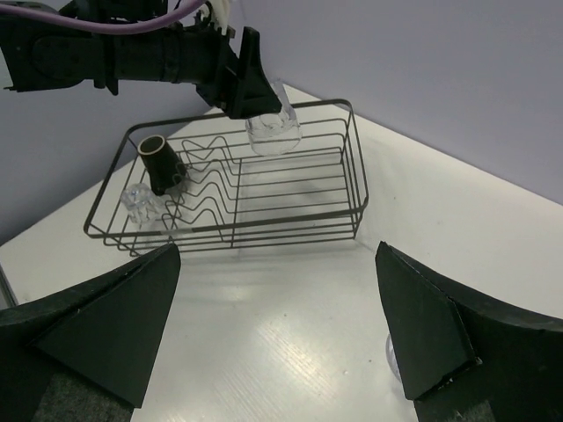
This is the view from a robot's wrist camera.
**Question:** the depth at the point at (420,103)?
**Answer:** 24.3 inches

**Question:** how far away is the point at (371,179) from the camera in this shot
**Answer:** 24.6 inches

**Question:** Estimate how far from the lens the point at (474,45) is.
**Answer:** 19.3 inches

**Question:** Work out how far the point at (348,379) is from the camera's viewpoint.
**Answer:** 16.6 inches

